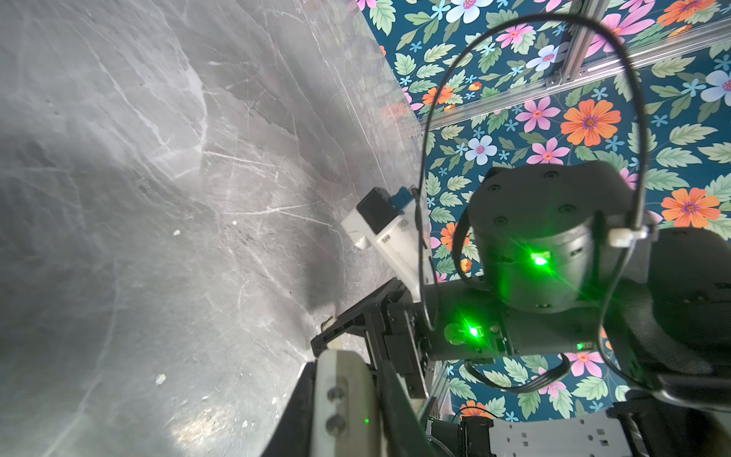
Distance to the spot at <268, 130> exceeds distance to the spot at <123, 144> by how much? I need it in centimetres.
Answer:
9.2 cm
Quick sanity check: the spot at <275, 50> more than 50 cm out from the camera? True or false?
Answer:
false
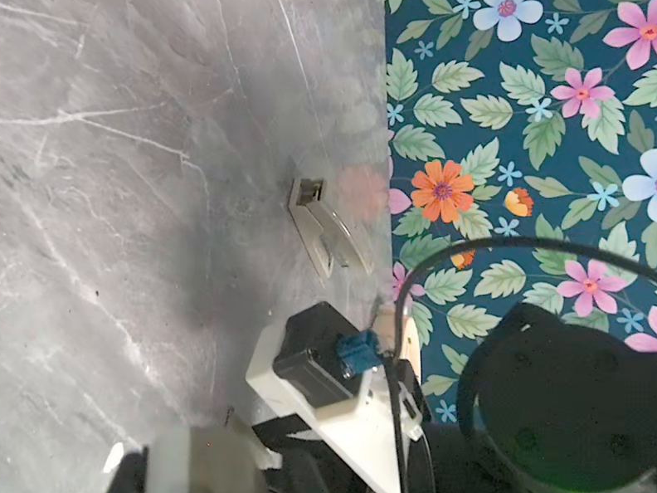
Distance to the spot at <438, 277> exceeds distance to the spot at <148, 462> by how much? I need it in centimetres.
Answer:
79.5 cm
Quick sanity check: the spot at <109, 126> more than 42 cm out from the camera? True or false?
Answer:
false
